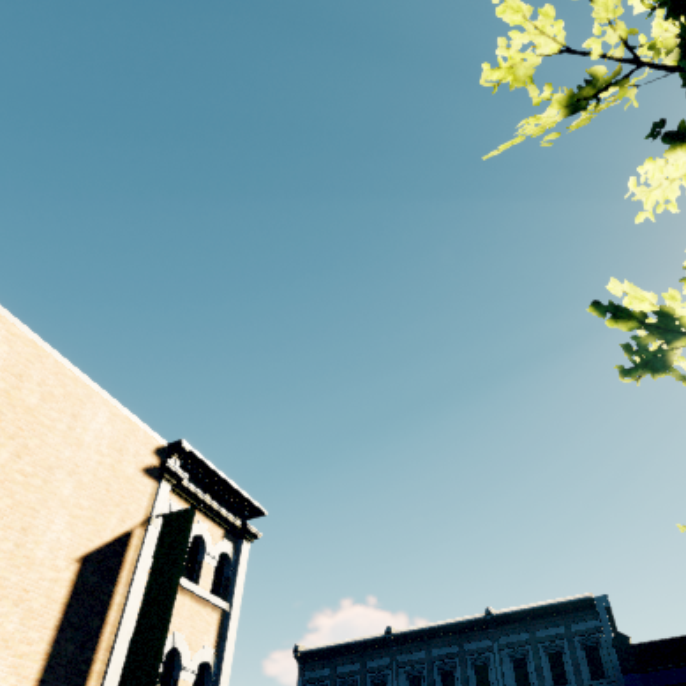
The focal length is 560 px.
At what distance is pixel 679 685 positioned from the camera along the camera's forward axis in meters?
18.8

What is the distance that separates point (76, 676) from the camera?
9.22 metres

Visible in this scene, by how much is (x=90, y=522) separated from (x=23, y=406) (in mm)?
2289

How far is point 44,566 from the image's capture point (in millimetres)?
9491

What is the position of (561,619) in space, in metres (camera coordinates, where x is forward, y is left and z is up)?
(22.95, -9.86, -12.53)

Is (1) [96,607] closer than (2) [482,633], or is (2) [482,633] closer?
(1) [96,607]

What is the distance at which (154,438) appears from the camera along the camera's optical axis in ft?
42.0

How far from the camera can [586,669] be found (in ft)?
69.8

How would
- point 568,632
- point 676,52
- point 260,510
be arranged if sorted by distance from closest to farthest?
1. point 676,52
2. point 260,510
3. point 568,632

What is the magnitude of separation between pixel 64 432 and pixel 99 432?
78 cm

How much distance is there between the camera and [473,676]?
23246mm

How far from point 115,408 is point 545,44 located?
10.4m

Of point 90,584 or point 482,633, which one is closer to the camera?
point 90,584

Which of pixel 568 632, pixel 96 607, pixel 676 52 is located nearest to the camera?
pixel 676 52

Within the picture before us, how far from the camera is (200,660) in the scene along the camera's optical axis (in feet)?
38.5

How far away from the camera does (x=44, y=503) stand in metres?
9.93

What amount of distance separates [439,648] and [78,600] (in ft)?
66.0

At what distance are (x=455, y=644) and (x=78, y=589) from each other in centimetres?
2015

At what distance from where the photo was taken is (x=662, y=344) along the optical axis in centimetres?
386

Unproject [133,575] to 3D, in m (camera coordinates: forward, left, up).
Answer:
(10.90, 3.85, -4.45)

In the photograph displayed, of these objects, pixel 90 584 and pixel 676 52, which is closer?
pixel 676 52

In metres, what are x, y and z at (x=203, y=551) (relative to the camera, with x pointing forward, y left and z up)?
(13.11, 3.10, -4.85)

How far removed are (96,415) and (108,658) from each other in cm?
440
